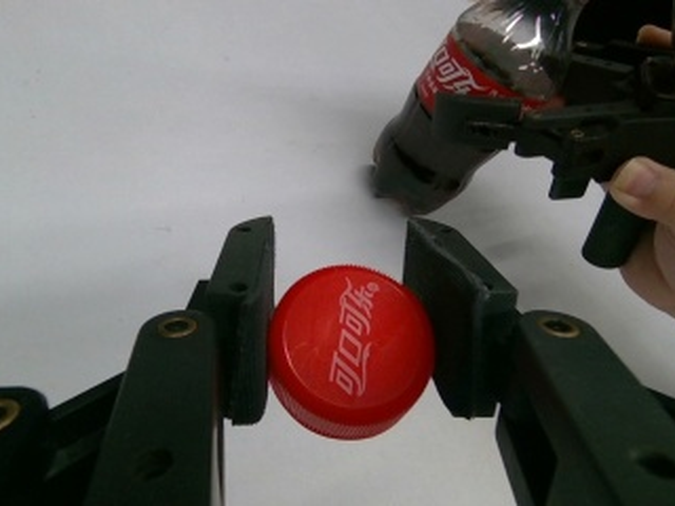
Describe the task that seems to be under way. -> Someone seems to be using two grippers to take the cap off a bottle or put it back on.
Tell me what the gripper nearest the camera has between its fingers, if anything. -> It is holding a round red cap with white lettering.
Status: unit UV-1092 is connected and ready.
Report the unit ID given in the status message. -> The unit ID is UV-1092.
What gripper opening do I need for the red cap at x=351, y=351? (Unit: mm) -> Roughly 31 mm.
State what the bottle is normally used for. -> Holding a soft drink
Camera distance of the red cap at x=351, y=351? (Unit: mm) -> Roughly 84 mm from the viewpoint.
